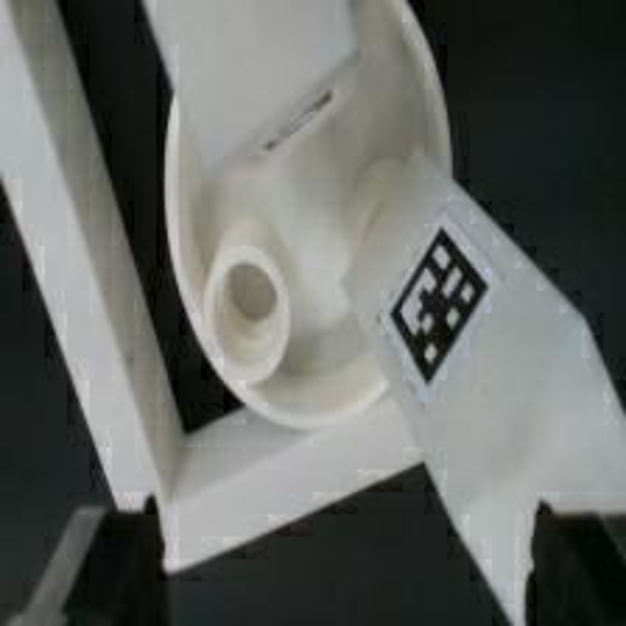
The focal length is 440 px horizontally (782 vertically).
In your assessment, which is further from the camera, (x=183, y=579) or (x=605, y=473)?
(x=183, y=579)

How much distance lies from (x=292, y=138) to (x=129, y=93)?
79 millimetres

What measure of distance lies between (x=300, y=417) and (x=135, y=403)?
65mm

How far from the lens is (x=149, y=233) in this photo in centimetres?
18.8

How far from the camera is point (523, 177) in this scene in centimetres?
18.9

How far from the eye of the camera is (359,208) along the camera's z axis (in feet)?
0.566

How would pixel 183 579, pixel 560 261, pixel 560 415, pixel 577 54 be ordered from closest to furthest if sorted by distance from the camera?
pixel 560 415
pixel 577 54
pixel 560 261
pixel 183 579

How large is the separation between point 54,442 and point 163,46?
0.168 metres

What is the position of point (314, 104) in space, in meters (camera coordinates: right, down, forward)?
(-0.001, -0.029, 0.111)

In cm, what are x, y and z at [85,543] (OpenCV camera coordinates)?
(-3.8, 2.2, 7.3)

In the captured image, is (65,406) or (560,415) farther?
(65,406)

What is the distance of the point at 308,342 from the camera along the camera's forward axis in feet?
0.633

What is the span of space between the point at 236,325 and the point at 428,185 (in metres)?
0.089

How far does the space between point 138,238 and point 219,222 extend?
0.038m

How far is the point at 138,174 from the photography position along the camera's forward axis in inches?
7.17

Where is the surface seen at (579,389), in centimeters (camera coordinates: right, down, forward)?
(5.5, 1.0, 9.3)

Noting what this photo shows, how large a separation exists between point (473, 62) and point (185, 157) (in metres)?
0.115

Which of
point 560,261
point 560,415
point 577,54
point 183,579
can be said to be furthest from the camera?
point 183,579

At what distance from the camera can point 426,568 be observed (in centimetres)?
23.6

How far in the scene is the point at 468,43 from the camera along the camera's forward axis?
0.576ft

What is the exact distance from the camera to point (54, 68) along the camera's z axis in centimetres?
15.7

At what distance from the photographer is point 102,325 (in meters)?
0.166

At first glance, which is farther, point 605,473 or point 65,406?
point 65,406
